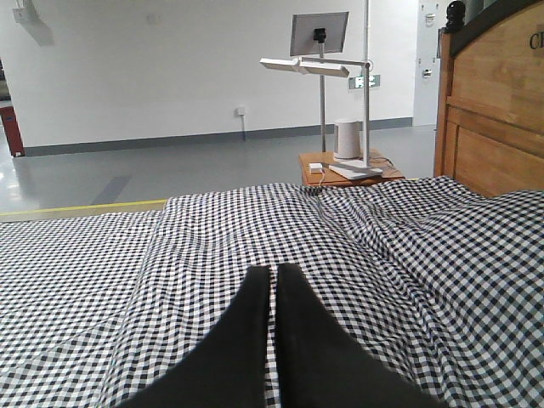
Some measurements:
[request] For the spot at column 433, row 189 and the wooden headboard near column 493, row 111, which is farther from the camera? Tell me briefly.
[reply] The spot at column 433, row 189, I'd say.
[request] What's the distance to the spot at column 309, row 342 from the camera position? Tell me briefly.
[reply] It's about 0.08 m away.
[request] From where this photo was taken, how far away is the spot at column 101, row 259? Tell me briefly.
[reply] Its depth is about 1.19 m.
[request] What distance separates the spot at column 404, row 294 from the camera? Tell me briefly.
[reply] Looks like 0.85 m.
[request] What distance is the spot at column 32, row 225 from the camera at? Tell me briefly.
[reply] The spot at column 32, row 225 sits about 1.48 m away.
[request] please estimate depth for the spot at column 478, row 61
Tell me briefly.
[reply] The depth is 1.28 m.
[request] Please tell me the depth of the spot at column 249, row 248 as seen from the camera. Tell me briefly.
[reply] Depth: 1.02 m.
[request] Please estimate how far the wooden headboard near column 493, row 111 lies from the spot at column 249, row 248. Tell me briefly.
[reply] Roughly 0.81 m.
